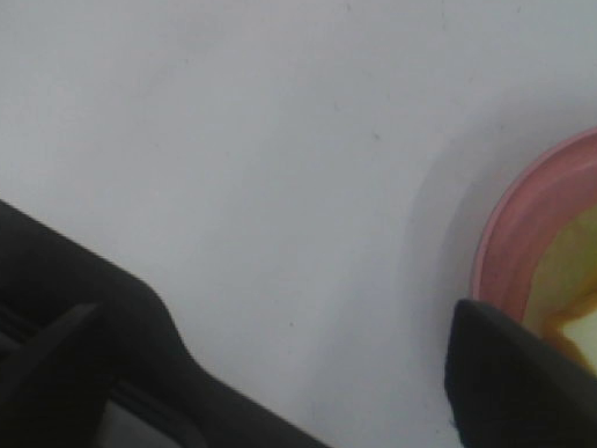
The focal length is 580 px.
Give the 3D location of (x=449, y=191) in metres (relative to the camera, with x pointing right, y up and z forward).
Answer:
(0.089, 0.019, 0.345)

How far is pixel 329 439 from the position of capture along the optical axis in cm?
32.3

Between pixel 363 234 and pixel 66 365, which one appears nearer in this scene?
pixel 66 365

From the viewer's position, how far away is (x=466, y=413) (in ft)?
0.38

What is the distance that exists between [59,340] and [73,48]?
30.0cm

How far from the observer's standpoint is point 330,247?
1.110 ft

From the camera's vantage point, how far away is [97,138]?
1.124 feet

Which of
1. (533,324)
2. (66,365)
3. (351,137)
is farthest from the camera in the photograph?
(351,137)

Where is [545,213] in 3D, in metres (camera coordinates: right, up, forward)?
(0.139, 0.006, 0.334)

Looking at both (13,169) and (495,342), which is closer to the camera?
(495,342)

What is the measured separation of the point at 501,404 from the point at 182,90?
0.29 meters

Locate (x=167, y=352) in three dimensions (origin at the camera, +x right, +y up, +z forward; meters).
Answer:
(-0.074, -0.072, 0.329)

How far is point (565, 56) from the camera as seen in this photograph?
35.7 centimetres

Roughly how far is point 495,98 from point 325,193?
0.12 m

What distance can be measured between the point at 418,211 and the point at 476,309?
23.3cm

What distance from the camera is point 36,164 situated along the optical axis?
0.34 metres

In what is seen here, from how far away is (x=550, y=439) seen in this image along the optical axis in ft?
0.28

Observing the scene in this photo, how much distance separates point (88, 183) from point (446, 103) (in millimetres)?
220

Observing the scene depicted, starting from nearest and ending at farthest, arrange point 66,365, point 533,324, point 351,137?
1. point 66,365
2. point 533,324
3. point 351,137

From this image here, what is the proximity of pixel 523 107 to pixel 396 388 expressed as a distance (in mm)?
182

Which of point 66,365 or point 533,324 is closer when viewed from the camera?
point 66,365

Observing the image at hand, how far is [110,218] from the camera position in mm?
337

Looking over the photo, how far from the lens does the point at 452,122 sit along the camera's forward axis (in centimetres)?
35.0
